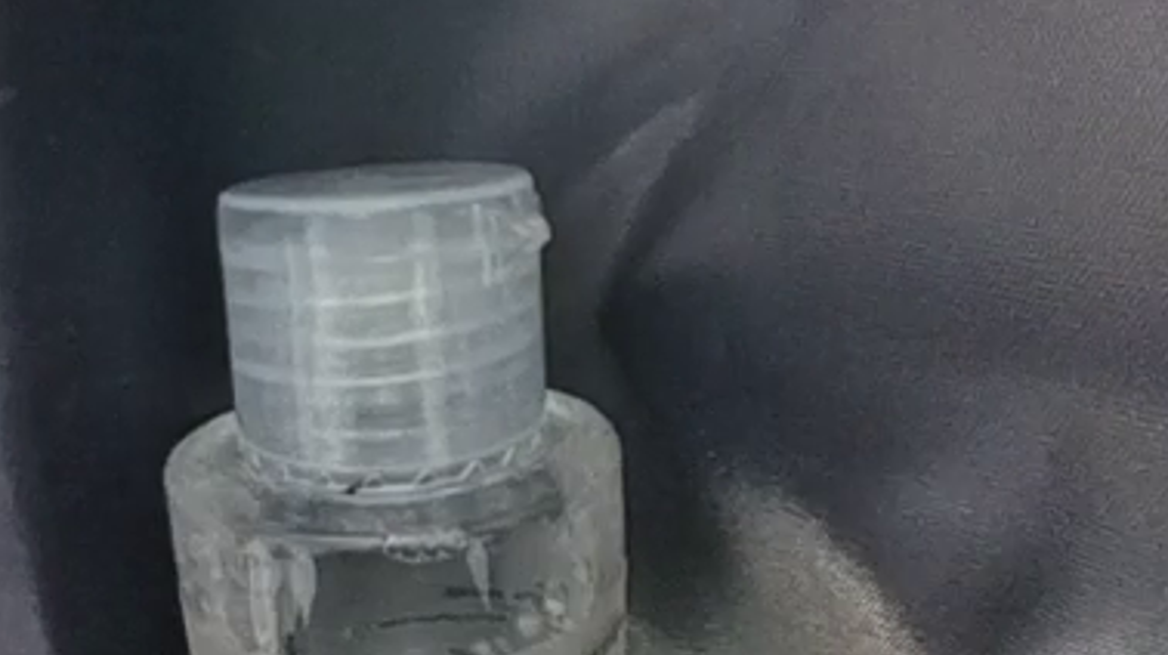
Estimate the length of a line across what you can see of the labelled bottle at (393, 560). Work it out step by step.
Real span: about 3.4 cm
Edges: (180, 560), (622, 560)
Apparent span = 622 - 180 = 442 px
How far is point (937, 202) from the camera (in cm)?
8.1
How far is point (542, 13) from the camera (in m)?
0.091
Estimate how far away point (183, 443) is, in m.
0.084
